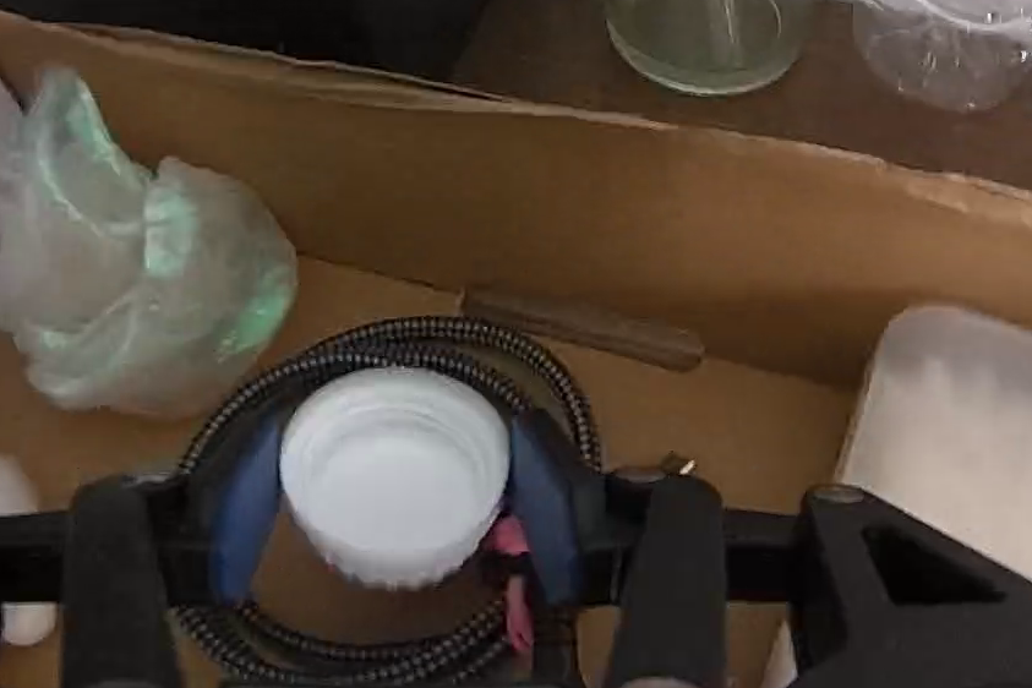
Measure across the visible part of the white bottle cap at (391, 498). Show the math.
True span: about 3.4 cm
Endpoints: (382, 590), (404, 367)
Apparent span = sqrt((404 - 382)^2 + (590 - 367)^2) = 224 px
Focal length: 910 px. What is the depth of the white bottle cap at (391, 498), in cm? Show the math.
Distance from the camera = focal length * true span / apparent span = 910 * 3.4 / 224 = 13.8 cm
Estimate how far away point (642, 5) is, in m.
0.236
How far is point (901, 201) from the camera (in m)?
0.135
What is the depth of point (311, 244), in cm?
21.1
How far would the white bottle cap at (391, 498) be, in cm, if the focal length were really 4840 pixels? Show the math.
Distance from the camera = focal length * true span / apparent span = 4840 * 3.4 / 224 = 73.5 cm
